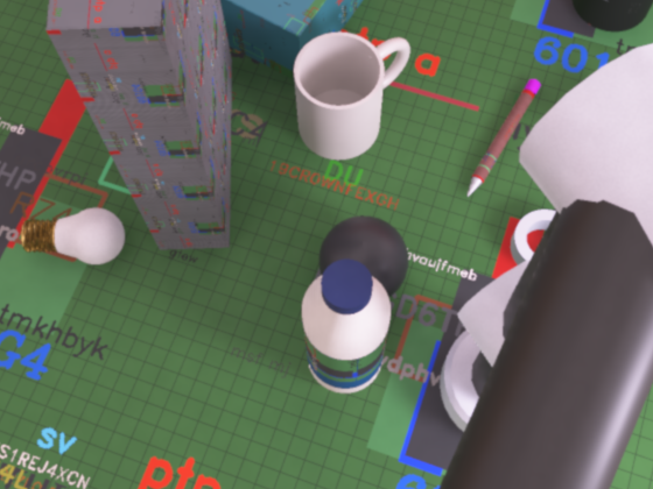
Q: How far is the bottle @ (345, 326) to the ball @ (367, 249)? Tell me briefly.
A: It comes to 0.107 m.
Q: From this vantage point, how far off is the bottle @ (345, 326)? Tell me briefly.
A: About 0.526 m.
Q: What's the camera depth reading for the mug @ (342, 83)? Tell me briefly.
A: The mug @ (342, 83) sits about 0.734 m away.
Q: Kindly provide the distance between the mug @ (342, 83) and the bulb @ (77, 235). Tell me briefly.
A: ~0.249 m
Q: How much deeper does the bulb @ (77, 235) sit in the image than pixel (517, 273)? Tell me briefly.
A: Looks like 0.154 m.
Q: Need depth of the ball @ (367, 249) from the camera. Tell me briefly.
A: The ball @ (367, 249) sits about 0.622 m away.
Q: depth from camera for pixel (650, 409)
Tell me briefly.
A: 0.644 m from the camera.
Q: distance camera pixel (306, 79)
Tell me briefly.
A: I'd estimate 0.702 m.
